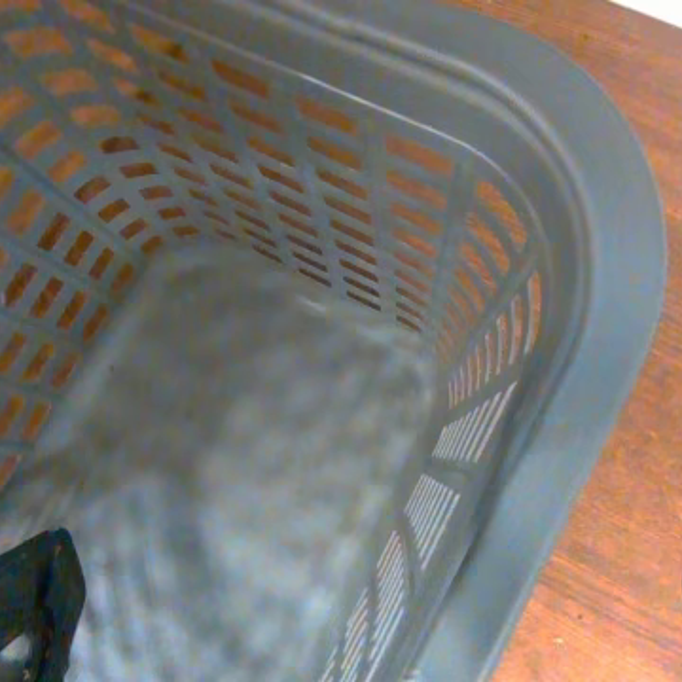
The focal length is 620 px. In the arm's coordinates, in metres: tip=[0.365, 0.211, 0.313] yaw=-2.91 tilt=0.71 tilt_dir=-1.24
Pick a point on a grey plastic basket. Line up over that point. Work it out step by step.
Grey plastic basket: pixel (31, 141)
Spot straight below the gripper: (428, 513)
Gap right in the picture ≈ -0.188 m
Gap up in the picture ≈ 0.177 m
Picture right, in the arm's axes = (cos(yaw), sin(yaw)) = (cos(-2.91), sin(-2.91)) = (-0.973, -0.230)
Picture up, in the arm's axes = (-sin(yaw), cos(yaw)) = (0.230, -0.973)
Move = gap right * picture right + gap up * picture up = -0.188 * (-0.973, -0.230) + 0.177 * (0.230, -0.973) = (0.224, -0.129) m
New position = tip + move = (0.365, 0.211) + (0.224, -0.129) = (0.589, 0.082) m
Distance to move = sqrt(0.224^2 + (-0.129)^2) = 0.258 m
Lined up already (within 0.02 m)? 0.258 >= 0.02, so no
